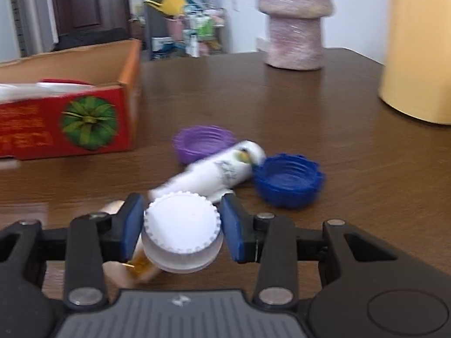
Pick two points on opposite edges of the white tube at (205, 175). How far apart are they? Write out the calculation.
True size ≈ 3.4 cm
Endpoints: (199, 160), (217, 201)
Size in pixels = √((217 - 199)² + (201 - 160)²) = 45 px
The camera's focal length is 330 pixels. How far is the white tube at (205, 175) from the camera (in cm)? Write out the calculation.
Depth = focal length × true size / size in pixels = 330 × 3.4 / 45 = 24.9 cm
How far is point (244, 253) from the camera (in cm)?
9.0
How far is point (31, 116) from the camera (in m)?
0.297
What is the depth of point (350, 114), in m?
0.360
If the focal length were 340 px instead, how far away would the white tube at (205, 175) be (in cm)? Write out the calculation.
Depth = focal length × true size / size in pixels = 340 × 3.4 / 45 = 25.7 cm
